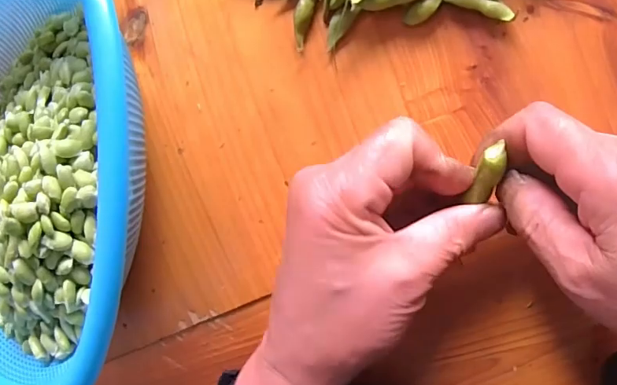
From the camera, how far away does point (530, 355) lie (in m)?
0.24

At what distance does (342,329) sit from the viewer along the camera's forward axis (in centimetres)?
17.9

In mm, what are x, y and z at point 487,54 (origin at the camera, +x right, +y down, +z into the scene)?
(88, -73, 231)

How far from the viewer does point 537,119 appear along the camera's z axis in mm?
171

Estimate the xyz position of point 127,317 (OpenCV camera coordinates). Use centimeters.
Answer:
(-13.3, 8.0, 31.7)

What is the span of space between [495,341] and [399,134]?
0.14 metres

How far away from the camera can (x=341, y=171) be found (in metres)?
0.18

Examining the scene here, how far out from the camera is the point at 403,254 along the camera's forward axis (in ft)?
0.61

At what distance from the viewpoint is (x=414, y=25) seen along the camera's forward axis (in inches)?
9.47

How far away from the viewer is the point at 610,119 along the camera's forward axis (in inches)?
8.38

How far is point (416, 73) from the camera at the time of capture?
0.800 feet

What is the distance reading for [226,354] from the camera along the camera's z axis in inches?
11.42

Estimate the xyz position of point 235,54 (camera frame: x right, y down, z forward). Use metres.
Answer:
(-0.047, -0.078, 0.274)
